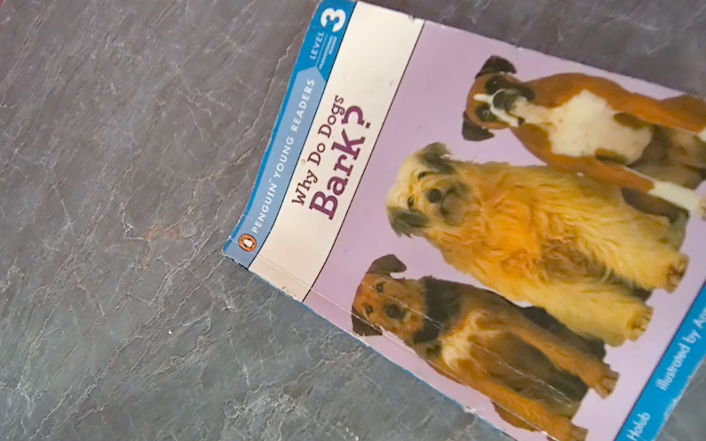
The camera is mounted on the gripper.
**Question:** What's the depth to pixel column 562, row 120 (mm)? A rough figure will do. Spell it out.
**Answer:** Two hundred thirty-five millimetres.

**Question:** What's the depth to pixel column 166, row 31 (mm)? A rough figure will do. Spell it out.
**Answer:** Three hundred sixty-two millimetres.

**Question:** What's the depth to pixel column 469, row 255 (mm)? A rough figure will do. Spell it out.
**Answer:** Two hundred forty-three millimetres.

**Question:** What's the depth to pixel column 368, row 23 (mm)? A rough figure will do. Spell it out.
**Answer:** Two hundred seventy-four millimetres.

**Question:** What's the depth to pixel column 3, row 426 (mm)? A rough figure will do. Spell it out.
**Answer:** Three hundred thirty millimetres.

**Question:** What's the depth to pixel column 215, row 86 (mm)? A rough figure will do. Spell it out.
**Answer:** Three hundred thirty-four millimetres.

**Question:** need distance pixel column 166, row 31 to pixel column 251, row 240
In mm, please. A rough figure will do. Spell it out.
**Answer:** One hundred seventy-five millimetres.

